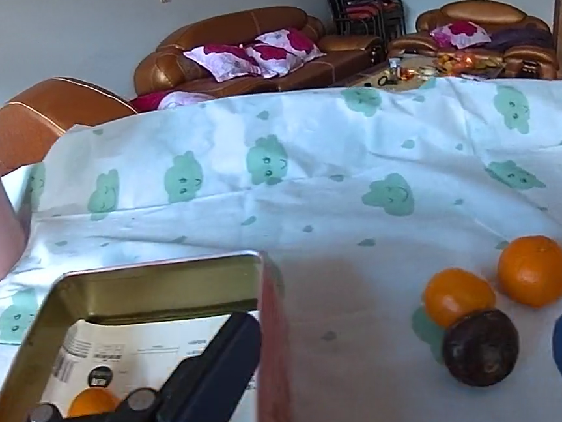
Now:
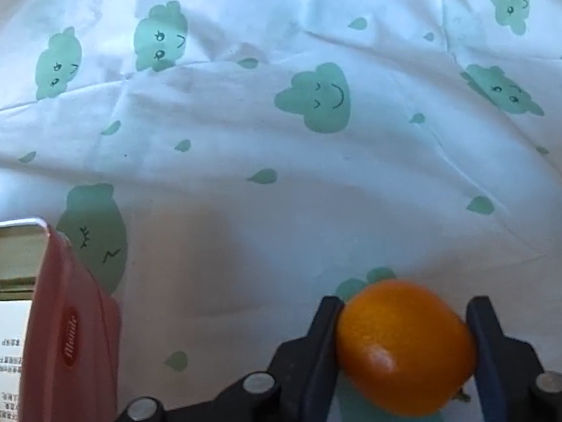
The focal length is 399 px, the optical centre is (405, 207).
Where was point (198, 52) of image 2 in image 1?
[298, 171]
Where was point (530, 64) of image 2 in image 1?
[535, 154]
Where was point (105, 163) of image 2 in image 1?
[251, 241]
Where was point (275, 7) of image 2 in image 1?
[348, 137]
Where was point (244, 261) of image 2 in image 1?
[364, 284]
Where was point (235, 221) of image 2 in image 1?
[354, 266]
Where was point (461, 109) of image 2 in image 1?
[486, 191]
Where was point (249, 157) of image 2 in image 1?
[354, 233]
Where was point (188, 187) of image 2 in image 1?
[318, 251]
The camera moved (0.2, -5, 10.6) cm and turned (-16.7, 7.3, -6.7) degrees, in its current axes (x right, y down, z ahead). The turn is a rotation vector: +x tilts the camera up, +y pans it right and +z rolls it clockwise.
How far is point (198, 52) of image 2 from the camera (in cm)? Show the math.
Same point in image 1: (298, 171)
Lens distortion: too large to triangulate
Estimated depth ≈ 23.2 cm
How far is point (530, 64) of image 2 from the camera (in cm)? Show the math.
Same point in image 1: (535, 154)
Lens distortion: too large to triangulate
Estimated depth ≈ 30.1 cm
